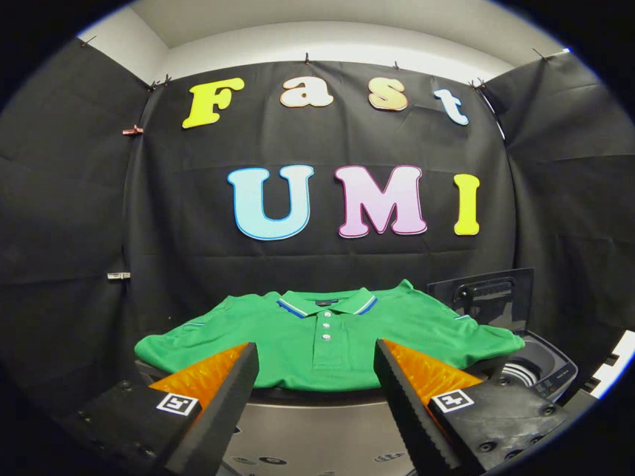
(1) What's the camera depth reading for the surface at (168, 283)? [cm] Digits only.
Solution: 84.1
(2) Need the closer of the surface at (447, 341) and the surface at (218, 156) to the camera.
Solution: surface at (447, 341)
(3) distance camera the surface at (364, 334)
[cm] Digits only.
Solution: 26.1
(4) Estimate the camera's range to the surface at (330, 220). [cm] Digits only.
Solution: 91.5
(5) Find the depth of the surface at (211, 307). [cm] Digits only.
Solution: 88.6
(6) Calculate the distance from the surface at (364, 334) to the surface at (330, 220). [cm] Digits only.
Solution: 68.5
